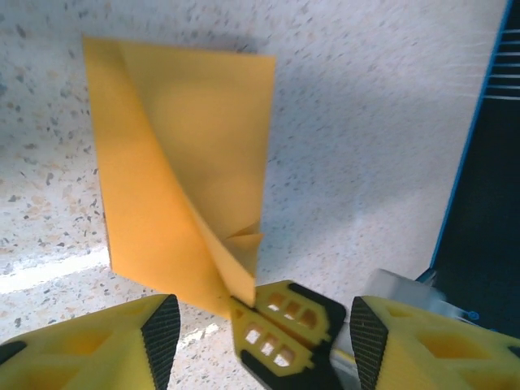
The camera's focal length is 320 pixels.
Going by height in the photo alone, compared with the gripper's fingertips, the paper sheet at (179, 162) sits higher.
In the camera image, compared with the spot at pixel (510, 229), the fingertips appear lower.
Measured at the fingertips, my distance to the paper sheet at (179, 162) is 0.095 m.
